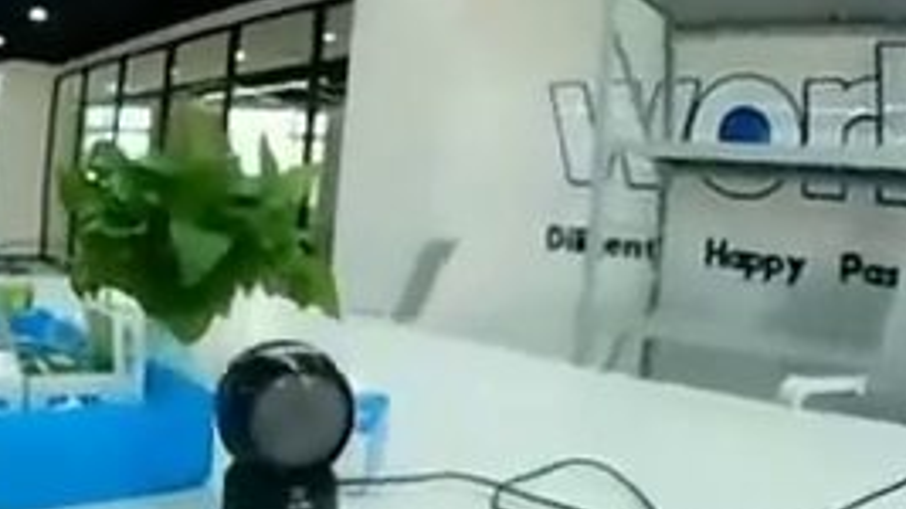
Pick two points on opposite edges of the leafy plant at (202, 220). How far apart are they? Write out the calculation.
Real size ≈ 28.6 cm
Opposite edges: (73, 245), (306, 201)
Size in pixels = √((306 − 73)² + (245 − 201)²) = 237 px
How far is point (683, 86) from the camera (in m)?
2.568
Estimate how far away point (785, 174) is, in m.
2.272
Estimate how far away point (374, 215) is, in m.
3.452
